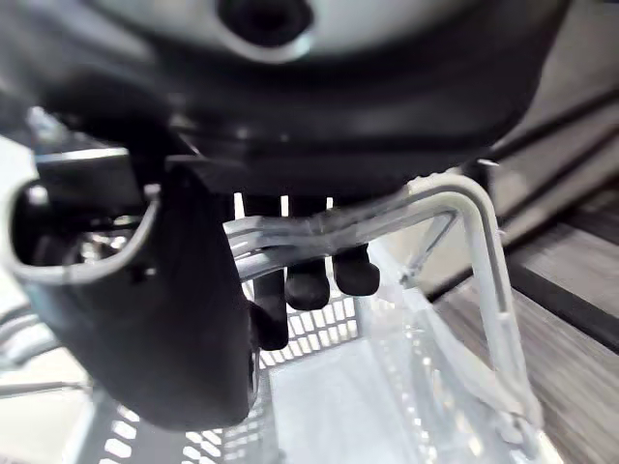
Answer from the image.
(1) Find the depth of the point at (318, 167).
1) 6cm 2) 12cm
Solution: 1
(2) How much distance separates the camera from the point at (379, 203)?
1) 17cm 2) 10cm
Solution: 2
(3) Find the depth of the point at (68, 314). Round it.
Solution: 4cm
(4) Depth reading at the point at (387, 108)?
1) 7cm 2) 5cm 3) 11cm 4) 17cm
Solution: 2
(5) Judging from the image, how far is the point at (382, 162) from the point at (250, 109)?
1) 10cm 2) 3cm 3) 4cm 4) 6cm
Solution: 2
